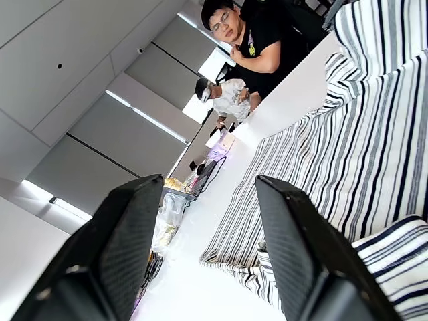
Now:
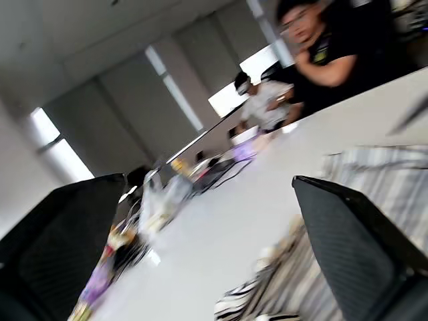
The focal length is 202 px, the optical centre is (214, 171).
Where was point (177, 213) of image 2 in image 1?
[180, 222]
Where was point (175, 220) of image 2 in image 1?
[179, 229]
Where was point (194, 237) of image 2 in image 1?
[191, 238]
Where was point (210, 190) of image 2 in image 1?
[202, 194]
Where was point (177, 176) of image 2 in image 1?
[167, 191]
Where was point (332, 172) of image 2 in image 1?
[270, 150]
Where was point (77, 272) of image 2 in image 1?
on the gripper
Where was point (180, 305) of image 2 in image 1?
[185, 295]
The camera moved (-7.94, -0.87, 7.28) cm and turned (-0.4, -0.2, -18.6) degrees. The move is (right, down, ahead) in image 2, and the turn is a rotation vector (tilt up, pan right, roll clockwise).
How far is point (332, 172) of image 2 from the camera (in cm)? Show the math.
Same point in image 1: (270, 150)
Lens distortion: small
Without the rotation = (270, 150) rotated by (0.4, 0.2, 18.6) degrees = (275, 168)
Parallax in x = 275 − 332 = -57 px
Pixels from centre = 275 − 214 = 61 px
Depth = (focal length × move right − pixels from centre × move ahead) ÷ parallax = (202 × (-7.94) − 61 × 7.28) ÷ (-57) = (-1603.88 − 444.08) ÷ (-57) = -2047.96 ÷ (-57) = 35.9 cm
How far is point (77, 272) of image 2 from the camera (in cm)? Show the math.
Same point in image 1: it moves with the camera, so can't triangulate
Depth by eye ≈ 6.3 cm
